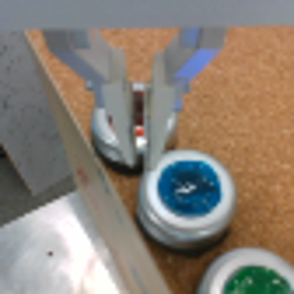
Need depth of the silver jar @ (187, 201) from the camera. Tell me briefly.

Maybe 238 mm.

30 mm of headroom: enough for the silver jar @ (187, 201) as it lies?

Nope.

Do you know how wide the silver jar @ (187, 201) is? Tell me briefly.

61 mm, roughly.

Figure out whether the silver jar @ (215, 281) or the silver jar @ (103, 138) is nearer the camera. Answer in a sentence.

It looks like the silver jar @ (215, 281) is nearer.

